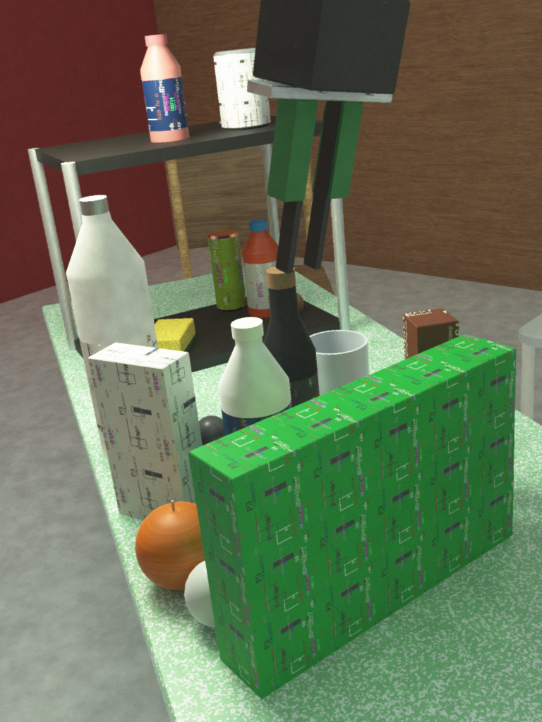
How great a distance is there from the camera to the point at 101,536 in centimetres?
201.2

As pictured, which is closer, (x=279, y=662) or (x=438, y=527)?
(x=279, y=662)

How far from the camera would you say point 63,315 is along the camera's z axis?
1.32m

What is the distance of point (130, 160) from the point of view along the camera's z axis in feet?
3.51

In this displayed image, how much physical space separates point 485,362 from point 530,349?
3.858 feet

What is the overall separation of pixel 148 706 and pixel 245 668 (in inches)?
38.68

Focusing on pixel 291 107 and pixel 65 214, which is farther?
pixel 65 214

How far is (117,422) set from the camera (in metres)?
0.81

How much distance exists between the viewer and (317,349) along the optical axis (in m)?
1.04

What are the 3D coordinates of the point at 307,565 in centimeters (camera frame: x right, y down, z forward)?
(2.7, 15.1, 59.5)

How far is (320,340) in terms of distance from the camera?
3.410 feet

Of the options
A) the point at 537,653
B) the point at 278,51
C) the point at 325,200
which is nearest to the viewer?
the point at 278,51

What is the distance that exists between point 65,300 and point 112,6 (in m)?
3.37

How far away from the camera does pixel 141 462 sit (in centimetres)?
81.1

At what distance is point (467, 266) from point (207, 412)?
8.985 feet

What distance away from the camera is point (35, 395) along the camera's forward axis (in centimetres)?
288.1

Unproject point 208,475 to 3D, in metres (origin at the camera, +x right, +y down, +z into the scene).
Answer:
(-0.043, 0.079, 0.556)
